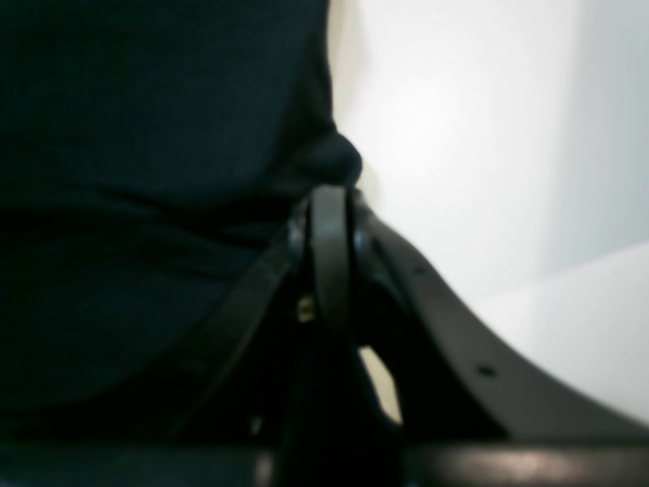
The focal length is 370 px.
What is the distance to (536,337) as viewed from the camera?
111 mm

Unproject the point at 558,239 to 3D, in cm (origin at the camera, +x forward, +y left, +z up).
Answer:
(11.2, -7.3, 0.1)

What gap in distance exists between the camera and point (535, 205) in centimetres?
11.1

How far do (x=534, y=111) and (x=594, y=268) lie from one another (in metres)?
0.053

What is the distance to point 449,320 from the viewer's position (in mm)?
66

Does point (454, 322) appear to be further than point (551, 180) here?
No

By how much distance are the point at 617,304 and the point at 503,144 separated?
0.211 feet

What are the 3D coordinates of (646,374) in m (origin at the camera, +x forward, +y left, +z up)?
(0.116, -0.106, -0.043)

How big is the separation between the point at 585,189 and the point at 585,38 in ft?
0.158

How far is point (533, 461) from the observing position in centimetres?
3.8

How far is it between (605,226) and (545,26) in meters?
0.066

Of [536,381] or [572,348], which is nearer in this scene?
[536,381]

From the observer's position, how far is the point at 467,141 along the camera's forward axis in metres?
0.110

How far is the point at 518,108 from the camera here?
4.37 inches

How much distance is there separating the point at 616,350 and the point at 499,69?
9.7 cm

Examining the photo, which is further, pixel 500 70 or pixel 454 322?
pixel 500 70

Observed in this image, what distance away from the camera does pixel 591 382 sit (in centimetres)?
11.3

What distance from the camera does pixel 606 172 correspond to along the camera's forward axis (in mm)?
114

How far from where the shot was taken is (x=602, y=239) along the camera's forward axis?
114 mm

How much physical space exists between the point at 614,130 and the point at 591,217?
0.097ft

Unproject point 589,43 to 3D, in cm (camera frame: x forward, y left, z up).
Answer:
(11.4, -8.5, 6.4)
